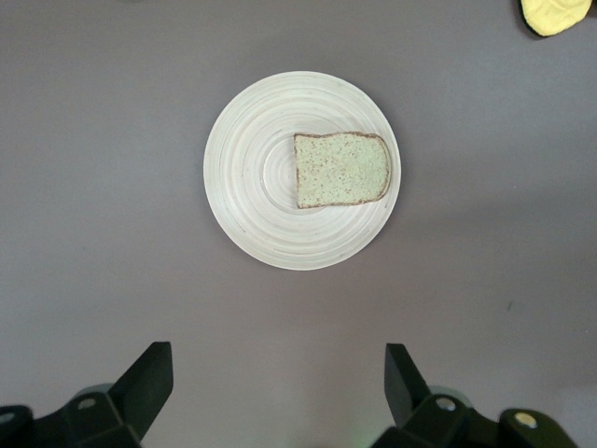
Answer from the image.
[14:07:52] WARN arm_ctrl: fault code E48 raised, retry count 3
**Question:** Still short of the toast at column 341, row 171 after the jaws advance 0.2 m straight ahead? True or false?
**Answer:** true

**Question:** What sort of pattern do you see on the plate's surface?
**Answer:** Concentric rings

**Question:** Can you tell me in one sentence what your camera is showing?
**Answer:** A slice of bread sits on a round, pale plate on a grey surface, with two black gripper parts at the bottom of the view.

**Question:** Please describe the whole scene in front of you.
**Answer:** I'm looking down at a plain grey surface with a round whitish plate holding one slice of bread. Part of a yellow object shows in the top right corner. Two dark mechanical parts reach in from the bottom left and bottom right.

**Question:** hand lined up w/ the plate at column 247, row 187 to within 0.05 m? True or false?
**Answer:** false

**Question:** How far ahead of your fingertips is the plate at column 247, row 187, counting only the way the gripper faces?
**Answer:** Approximately 0.432 m.

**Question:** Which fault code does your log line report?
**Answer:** E48

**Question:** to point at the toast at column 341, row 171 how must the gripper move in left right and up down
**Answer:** I'd say 0.071 m to the right and 0.114 m up.

